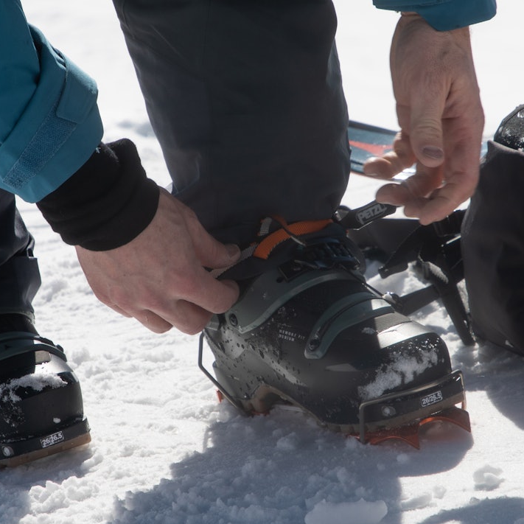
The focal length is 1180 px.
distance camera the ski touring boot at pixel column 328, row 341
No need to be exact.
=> About 1.01 meters from the camera.
